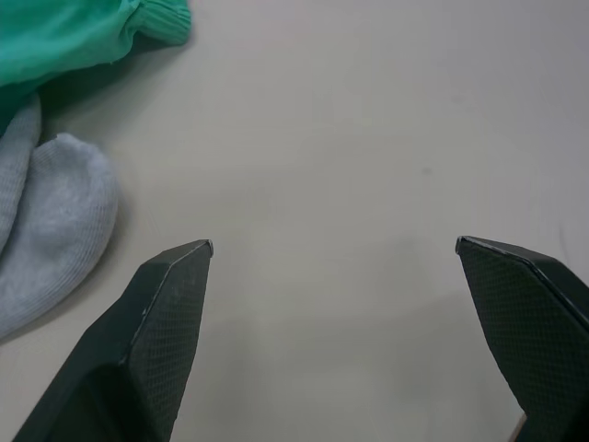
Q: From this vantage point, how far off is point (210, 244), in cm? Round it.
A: 10
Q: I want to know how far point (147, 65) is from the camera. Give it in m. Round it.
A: 0.20
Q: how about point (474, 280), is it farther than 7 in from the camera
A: No
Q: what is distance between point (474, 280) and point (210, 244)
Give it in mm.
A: 70
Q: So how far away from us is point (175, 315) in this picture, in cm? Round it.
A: 7
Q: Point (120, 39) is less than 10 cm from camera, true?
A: No
